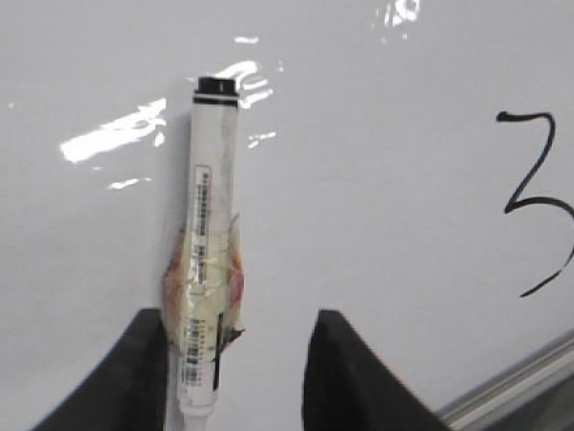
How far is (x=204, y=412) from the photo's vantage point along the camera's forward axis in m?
0.23

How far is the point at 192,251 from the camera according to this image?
21.6 cm

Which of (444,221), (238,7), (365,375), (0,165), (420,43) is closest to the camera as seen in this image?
(365,375)

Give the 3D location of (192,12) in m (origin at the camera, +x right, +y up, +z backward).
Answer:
(-0.033, 0.071, -0.219)

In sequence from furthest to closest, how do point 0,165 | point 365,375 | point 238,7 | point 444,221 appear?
point 444,221, point 238,7, point 0,165, point 365,375

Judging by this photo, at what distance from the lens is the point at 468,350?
29.7 cm

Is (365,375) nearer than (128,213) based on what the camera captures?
Yes

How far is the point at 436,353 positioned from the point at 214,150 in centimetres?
14.5

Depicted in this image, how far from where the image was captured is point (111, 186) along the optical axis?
0.22 metres

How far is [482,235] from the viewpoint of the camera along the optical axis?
28.8cm

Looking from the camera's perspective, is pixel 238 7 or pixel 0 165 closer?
pixel 0 165

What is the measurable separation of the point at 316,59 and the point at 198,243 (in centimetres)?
8.4

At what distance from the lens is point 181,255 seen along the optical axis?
8.68 inches

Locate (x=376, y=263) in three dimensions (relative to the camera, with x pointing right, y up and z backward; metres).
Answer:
(0.036, -0.019, -0.270)

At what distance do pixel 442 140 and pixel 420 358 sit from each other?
0.09 meters

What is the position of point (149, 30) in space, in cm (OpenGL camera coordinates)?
(-4.7, 6.3, -21.5)

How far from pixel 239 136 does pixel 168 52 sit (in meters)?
0.04

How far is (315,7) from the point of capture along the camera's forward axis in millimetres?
236

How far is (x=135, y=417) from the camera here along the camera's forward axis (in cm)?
8.1

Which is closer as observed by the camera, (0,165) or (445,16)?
(0,165)

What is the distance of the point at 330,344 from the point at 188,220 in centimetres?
12.4

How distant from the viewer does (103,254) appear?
22.4 centimetres
